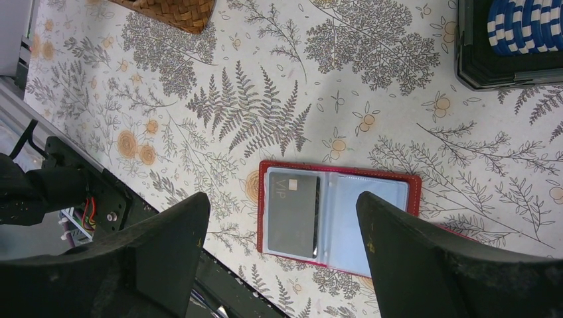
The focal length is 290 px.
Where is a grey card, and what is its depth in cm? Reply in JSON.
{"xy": [292, 188], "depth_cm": 29.0}
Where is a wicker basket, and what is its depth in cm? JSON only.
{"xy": [184, 13], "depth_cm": 32.1}
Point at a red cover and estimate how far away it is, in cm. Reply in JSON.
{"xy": [411, 179], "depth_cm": 25.1}
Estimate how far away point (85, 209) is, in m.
0.433
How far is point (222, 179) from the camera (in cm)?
33.7
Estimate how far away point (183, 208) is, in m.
0.115
